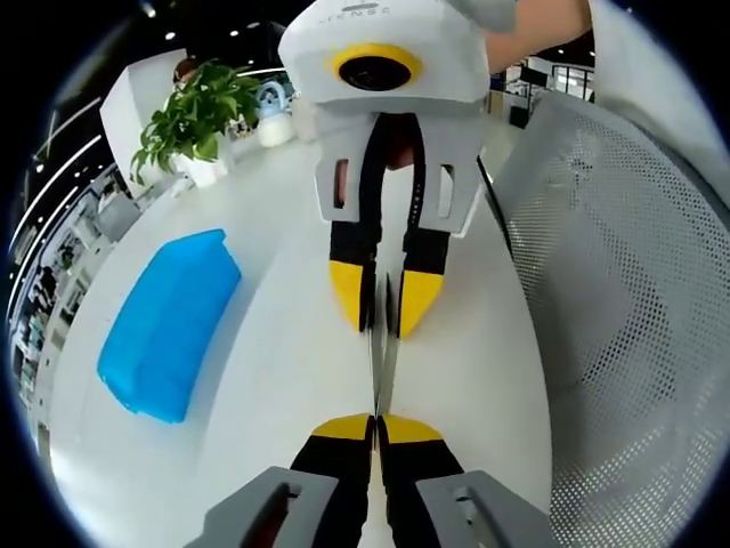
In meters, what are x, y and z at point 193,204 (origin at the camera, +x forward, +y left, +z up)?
(0.401, 0.423, 0.208)

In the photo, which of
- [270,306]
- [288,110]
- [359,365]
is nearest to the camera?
[359,365]

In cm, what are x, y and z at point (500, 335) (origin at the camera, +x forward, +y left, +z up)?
(14.2, -8.0, -2.6)

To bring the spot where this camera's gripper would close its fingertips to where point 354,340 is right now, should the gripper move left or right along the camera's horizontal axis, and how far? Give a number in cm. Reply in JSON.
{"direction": "left", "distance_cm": 1.9}

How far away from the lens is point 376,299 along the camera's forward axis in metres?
0.172

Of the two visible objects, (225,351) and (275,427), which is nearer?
(275,427)

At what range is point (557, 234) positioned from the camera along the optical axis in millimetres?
157

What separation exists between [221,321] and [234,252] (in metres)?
0.098

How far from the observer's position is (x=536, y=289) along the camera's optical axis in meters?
0.173

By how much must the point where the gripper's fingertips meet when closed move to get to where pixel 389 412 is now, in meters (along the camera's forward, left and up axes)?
(0.007, -0.003, -0.006)

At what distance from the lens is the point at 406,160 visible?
0.137 meters

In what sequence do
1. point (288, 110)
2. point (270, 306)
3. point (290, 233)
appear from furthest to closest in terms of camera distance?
point (288, 110) > point (290, 233) > point (270, 306)

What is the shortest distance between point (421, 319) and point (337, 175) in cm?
10.3

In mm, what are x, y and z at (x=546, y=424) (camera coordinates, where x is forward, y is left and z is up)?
(101, -99, -75)

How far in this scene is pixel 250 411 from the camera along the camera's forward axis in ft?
0.423

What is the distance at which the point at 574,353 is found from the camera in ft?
0.413

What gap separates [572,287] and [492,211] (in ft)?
0.402

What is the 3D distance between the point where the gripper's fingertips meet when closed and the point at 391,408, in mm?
11

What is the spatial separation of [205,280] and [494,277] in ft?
0.765

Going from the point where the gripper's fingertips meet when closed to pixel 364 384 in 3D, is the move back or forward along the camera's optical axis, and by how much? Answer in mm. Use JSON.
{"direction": "forward", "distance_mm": 20}

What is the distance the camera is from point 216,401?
0.438 feet

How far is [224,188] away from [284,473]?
545 mm

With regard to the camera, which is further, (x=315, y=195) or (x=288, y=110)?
(x=288, y=110)

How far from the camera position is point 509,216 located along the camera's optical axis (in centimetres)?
21.9

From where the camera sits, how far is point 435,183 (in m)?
0.103

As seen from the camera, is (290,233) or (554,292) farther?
(290,233)

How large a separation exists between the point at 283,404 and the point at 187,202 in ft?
1.955
